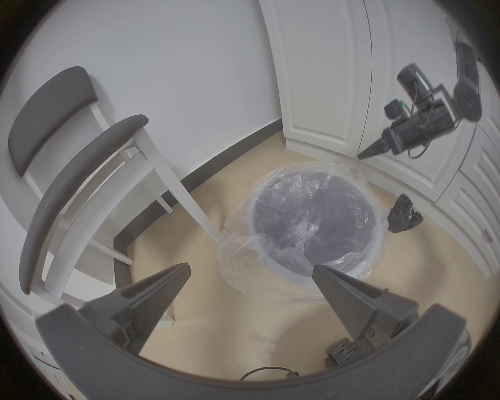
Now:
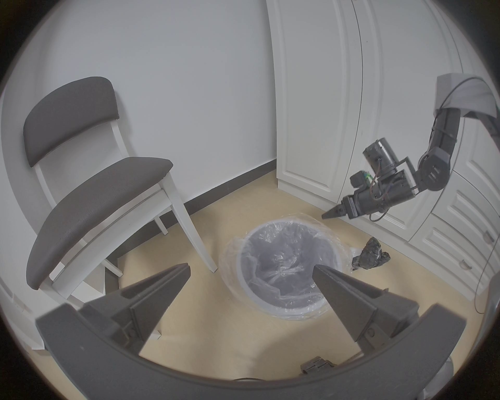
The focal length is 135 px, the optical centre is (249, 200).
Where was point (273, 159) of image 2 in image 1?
[278, 119]
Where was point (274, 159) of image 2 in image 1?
[279, 119]
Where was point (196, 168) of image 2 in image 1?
[192, 136]
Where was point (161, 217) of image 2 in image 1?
[162, 196]
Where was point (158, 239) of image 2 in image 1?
[164, 220]
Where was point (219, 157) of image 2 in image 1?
[216, 121]
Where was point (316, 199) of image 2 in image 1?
[331, 156]
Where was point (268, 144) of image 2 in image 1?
[270, 102]
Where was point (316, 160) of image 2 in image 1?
[327, 109]
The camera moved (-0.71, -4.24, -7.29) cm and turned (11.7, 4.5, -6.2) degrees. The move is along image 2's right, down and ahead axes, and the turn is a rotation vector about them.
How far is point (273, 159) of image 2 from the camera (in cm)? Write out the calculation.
In image 1: (278, 119)
Lens distortion: too large to triangulate
Depth by eye ≈ 109.4 cm
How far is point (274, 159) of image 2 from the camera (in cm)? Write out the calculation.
In image 1: (279, 119)
Lens distortion: too large to triangulate
Depth by eye ≈ 110.4 cm
